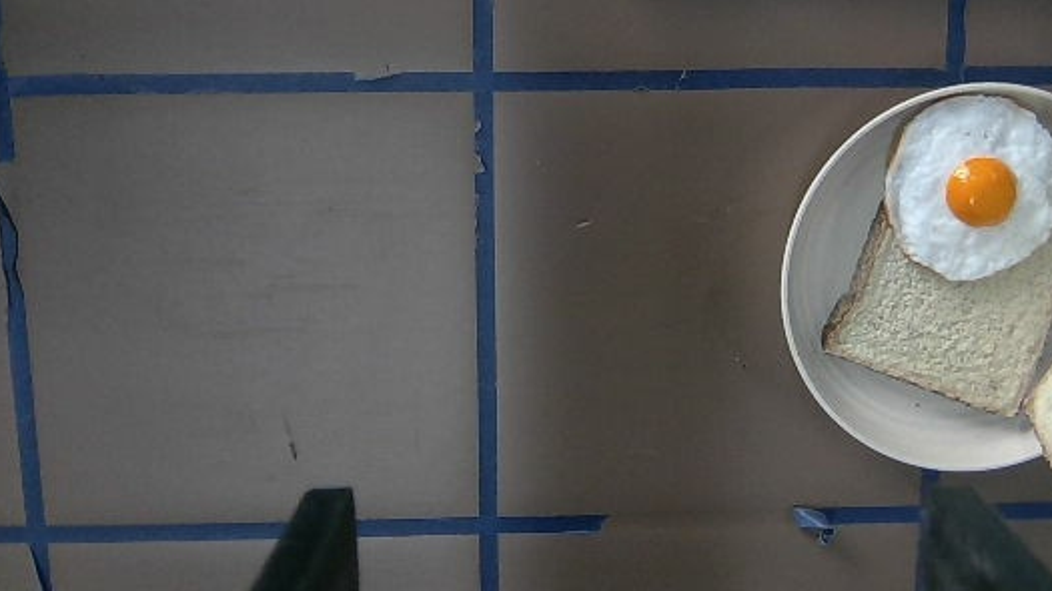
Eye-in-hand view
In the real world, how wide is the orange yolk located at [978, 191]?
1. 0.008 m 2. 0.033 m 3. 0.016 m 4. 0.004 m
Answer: 2.
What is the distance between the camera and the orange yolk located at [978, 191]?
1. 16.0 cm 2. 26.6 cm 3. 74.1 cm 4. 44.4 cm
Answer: 4.
